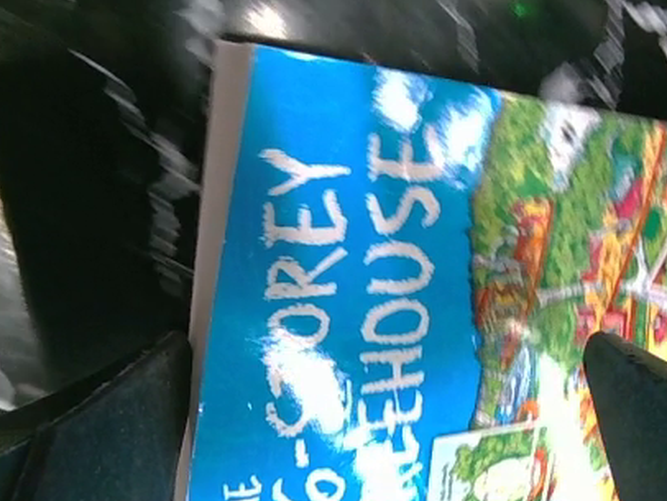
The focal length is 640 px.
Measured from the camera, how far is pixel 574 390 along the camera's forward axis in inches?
6.56

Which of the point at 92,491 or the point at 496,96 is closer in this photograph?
the point at 92,491

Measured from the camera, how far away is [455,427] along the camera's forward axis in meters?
0.16

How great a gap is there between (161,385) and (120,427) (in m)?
0.02

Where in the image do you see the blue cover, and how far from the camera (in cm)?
[377, 280], 14.0 cm

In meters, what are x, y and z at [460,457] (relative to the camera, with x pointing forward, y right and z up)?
(0.163, 0.033, -0.054)

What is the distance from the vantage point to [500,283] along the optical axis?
0.489ft

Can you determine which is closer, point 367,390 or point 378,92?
point 378,92

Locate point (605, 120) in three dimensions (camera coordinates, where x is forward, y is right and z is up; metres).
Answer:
(0.144, 0.064, 0.030)

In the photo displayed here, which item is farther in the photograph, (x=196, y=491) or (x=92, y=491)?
(x=196, y=491)

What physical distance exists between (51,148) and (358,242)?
64 millimetres

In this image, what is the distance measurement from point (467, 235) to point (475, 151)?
0.062ft

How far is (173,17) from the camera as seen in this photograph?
5.23 inches

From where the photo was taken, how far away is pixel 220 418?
0.469ft

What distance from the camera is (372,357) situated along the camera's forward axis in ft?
0.48

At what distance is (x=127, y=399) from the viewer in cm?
11.3

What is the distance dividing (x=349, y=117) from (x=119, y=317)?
0.07 m

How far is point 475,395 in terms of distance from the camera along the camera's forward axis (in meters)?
0.16
